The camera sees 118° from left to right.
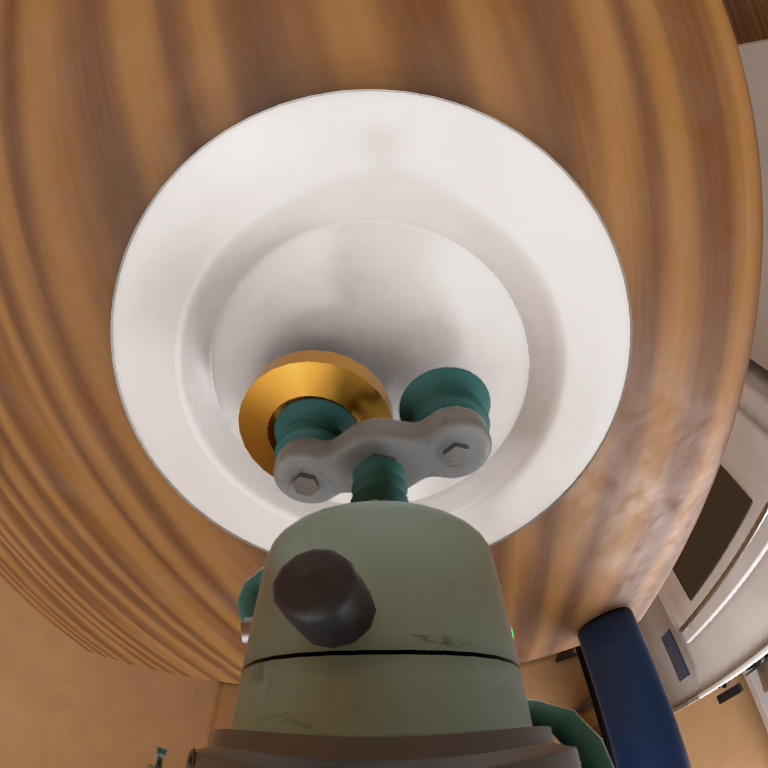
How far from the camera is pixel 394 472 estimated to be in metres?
0.105

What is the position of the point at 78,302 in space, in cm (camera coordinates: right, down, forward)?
(-15.6, -4.2, 14.3)

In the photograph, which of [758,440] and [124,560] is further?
[758,440]

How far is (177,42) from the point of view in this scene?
0.091m

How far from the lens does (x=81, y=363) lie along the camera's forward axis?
0.159 metres

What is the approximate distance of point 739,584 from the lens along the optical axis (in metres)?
0.779

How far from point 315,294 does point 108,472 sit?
18.9cm

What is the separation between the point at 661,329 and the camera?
156mm

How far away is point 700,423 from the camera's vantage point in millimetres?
187

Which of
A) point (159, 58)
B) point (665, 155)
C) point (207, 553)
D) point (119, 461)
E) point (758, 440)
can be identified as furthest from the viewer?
point (758, 440)

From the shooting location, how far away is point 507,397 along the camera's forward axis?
16.7cm

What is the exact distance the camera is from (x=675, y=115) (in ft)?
0.341

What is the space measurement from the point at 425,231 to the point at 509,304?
0.150 ft

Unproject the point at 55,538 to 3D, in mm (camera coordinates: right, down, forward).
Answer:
(-322, 151, 243)

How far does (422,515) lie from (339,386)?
71mm

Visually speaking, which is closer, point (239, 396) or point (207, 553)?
point (239, 396)

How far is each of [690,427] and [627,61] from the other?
217 millimetres

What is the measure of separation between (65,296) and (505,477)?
0.817 feet

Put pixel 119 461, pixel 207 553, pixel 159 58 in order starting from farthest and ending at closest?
pixel 207 553 → pixel 119 461 → pixel 159 58

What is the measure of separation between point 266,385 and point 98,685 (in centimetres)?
297.4

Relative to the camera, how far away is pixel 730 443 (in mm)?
878

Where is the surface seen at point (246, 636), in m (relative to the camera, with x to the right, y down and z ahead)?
(-0.031, 0.056, 0.066)

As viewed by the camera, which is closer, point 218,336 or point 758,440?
point 218,336
